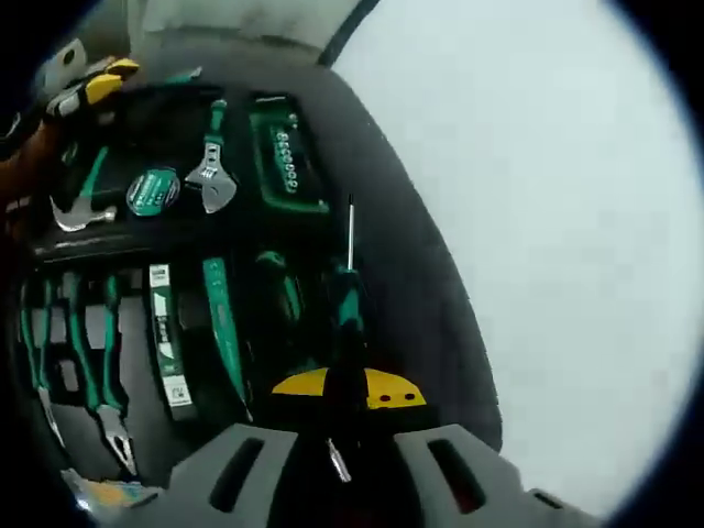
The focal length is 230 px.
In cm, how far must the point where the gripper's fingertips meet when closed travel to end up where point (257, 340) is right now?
8.0

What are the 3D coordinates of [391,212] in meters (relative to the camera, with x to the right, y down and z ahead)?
(0.061, -0.074, 0.328)

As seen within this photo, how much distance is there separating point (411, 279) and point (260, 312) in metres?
0.193

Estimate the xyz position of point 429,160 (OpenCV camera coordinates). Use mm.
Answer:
(162, -209, 416)

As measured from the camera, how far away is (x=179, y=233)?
0.146 meters

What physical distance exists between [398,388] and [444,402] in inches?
8.16

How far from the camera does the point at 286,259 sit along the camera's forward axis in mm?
192

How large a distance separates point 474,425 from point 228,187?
1.401 feet

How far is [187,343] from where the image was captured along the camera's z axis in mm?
122

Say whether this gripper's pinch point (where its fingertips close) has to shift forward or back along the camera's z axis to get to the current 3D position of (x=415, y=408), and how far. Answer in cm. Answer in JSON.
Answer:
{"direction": "back", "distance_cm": 5.5}

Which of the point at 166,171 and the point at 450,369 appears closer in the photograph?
the point at 166,171

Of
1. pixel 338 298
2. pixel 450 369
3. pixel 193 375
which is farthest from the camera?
pixel 450 369

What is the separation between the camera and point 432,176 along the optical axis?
0.417 m

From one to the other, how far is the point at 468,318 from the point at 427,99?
44.3 centimetres

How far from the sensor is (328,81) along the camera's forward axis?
0.499 m

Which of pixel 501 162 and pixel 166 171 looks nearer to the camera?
pixel 166 171

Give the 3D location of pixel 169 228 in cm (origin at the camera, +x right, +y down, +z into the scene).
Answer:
(-14.1, -2.8, 14.2)

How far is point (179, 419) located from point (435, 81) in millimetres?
625

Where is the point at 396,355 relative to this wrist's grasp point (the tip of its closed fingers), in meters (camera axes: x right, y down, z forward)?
(0.035, 0.034, 0.083)

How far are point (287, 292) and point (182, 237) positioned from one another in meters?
0.098

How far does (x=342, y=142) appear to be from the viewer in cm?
34.3

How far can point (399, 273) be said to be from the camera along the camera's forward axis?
276 millimetres

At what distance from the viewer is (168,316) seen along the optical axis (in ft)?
0.399

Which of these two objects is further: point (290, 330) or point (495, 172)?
point (495, 172)

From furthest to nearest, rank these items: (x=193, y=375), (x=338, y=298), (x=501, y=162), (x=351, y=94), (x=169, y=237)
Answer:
(x=351, y=94) → (x=501, y=162) → (x=338, y=298) → (x=169, y=237) → (x=193, y=375)

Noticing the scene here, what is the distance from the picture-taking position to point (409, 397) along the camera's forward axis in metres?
0.082

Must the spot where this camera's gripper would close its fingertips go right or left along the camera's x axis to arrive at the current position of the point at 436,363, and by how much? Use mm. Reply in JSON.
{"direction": "right", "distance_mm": 94}
